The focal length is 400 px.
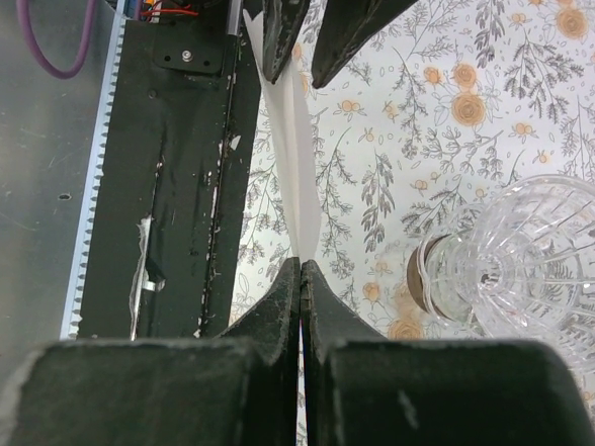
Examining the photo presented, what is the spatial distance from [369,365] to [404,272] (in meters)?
0.394

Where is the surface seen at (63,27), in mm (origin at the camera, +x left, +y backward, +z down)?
(241, -409, -201)

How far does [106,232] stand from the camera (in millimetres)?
386

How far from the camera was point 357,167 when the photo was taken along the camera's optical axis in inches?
16.57

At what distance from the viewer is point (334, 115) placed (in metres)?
0.426

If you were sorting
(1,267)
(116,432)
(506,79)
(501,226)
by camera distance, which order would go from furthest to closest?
1. (506,79)
2. (1,267)
3. (501,226)
4. (116,432)

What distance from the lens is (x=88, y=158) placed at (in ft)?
1.294

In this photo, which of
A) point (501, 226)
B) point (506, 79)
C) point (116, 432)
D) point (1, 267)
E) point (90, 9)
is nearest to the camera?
point (116, 432)

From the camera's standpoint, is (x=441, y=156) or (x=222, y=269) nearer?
(x=222, y=269)

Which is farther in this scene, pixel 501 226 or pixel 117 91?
pixel 117 91

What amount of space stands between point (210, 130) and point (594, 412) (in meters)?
0.499

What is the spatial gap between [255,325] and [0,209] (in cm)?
40.4

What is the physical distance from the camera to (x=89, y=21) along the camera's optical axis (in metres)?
0.409

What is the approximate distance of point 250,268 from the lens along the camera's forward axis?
1.304 feet

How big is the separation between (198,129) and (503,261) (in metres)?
0.306

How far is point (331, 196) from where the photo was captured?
0.414 meters

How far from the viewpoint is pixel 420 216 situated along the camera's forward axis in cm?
42.0

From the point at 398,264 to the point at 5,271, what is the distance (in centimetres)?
38.1

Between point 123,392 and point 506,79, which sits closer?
point 123,392

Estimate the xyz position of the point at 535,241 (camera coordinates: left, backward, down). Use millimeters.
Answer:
(-153, -250, 12)

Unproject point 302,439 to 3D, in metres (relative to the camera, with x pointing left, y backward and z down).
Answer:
(-0.001, -0.082, 0.045)

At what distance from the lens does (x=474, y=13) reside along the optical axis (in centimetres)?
45.8

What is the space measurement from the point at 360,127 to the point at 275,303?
35.7cm
